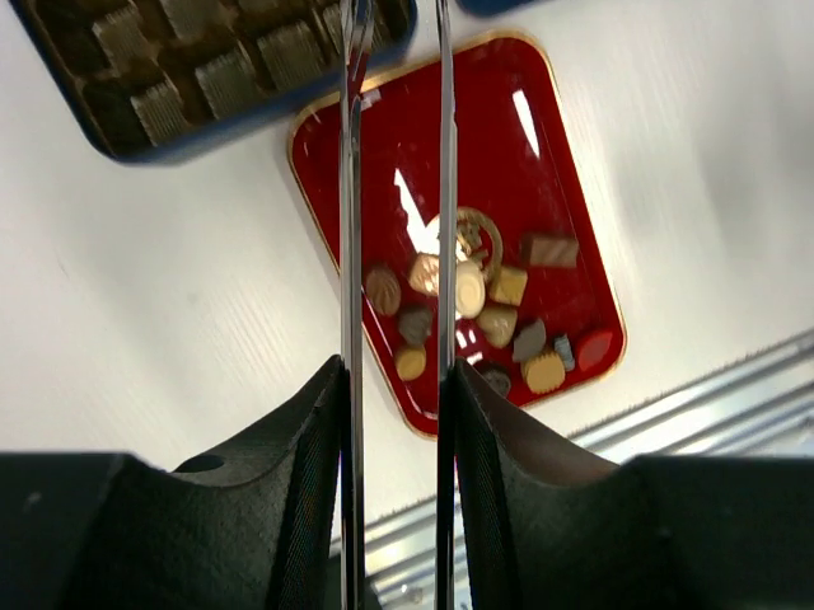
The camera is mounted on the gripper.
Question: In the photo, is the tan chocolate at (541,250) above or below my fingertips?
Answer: Above

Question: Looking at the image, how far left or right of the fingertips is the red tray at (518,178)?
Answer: Right by 3.1 inches

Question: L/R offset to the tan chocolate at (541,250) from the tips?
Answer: Right by 3.6 inches

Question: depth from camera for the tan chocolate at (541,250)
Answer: 12.9 inches

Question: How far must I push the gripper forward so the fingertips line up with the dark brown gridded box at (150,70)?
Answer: 8.4 inches

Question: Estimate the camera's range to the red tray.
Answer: 13.0 inches

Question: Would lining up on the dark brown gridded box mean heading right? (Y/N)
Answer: N

